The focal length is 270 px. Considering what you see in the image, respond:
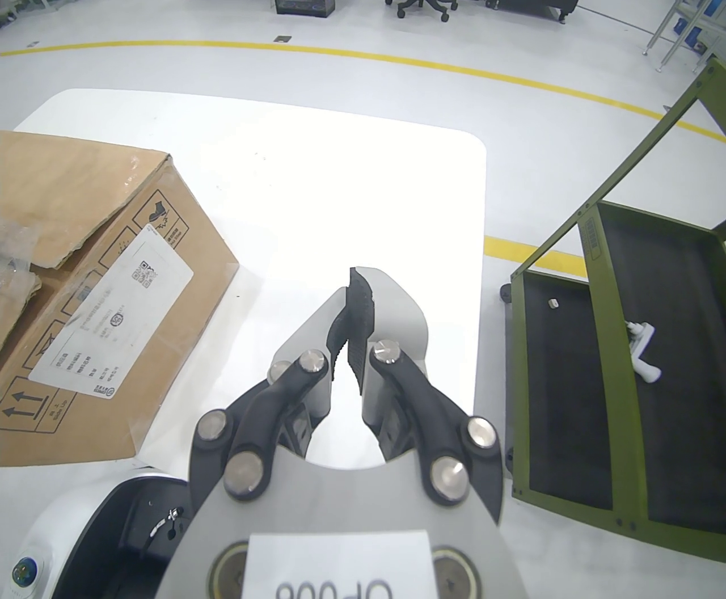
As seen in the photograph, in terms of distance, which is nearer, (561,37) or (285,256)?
(285,256)

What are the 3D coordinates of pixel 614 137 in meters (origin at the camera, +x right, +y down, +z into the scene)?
(1.564, -0.902, 1.443)

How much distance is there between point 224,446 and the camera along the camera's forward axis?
0.066 meters

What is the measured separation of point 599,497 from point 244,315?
931 mm

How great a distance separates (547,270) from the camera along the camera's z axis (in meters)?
1.032

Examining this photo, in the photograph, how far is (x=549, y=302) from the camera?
847mm

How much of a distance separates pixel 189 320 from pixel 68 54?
342.0 cm

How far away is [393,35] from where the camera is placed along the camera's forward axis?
1947mm

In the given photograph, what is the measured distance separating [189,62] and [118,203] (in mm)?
2415

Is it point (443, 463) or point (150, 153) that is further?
point (150, 153)

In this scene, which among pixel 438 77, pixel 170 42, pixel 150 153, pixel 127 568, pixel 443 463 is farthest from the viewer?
pixel 170 42

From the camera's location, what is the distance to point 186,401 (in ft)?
0.932

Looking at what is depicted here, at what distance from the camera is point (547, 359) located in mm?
762

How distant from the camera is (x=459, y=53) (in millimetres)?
1836

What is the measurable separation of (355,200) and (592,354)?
0.871 metres

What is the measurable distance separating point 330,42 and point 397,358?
2.572 metres

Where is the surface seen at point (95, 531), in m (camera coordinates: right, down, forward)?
(-0.479, 0.454, 0.457)

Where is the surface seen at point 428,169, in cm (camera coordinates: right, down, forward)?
(12.4, -19.2, 42.8)

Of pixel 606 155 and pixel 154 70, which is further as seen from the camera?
pixel 154 70

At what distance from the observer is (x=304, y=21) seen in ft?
6.770

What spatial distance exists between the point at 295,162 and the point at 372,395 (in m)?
0.441

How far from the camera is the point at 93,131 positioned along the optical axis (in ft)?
1.649

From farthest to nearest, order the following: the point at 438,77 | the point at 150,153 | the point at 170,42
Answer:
the point at 170,42 → the point at 438,77 → the point at 150,153
